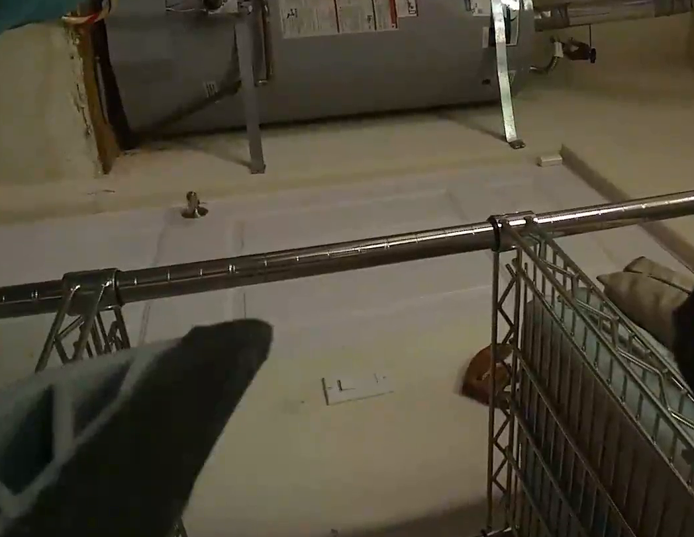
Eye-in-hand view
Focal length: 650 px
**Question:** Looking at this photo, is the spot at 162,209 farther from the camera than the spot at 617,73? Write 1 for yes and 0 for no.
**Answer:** 0

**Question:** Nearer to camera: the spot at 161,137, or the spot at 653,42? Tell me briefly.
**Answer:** It looks like the spot at 161,137 is nearer.

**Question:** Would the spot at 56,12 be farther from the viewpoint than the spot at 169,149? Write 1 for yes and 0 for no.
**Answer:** 0

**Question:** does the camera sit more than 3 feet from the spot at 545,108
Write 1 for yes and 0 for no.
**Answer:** 1

